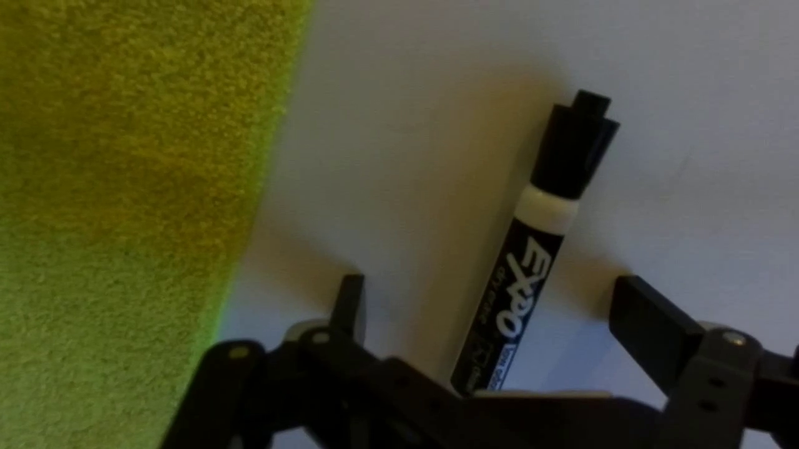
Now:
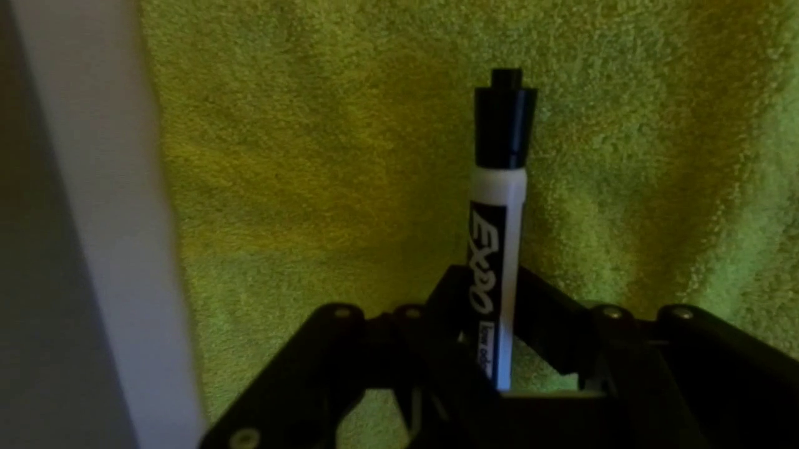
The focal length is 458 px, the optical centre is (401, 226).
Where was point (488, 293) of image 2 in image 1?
moved
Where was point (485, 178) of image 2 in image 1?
moved
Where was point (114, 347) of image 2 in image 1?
out of view
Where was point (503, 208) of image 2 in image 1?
moved
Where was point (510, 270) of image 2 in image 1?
moved
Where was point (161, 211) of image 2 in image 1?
out of view
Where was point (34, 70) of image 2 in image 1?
out of view
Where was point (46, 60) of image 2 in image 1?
out of view
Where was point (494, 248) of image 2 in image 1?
moved
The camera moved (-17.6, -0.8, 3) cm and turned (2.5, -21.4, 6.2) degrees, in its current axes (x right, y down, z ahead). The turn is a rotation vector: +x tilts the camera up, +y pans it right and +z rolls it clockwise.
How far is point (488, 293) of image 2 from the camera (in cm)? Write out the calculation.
In image 1: it moved, so can't triangulate
Depth ≈ 14.2 cm
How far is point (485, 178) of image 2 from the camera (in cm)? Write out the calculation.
In image 1: it moved, so can't triangulate
Depth ≈ 13.1 cm
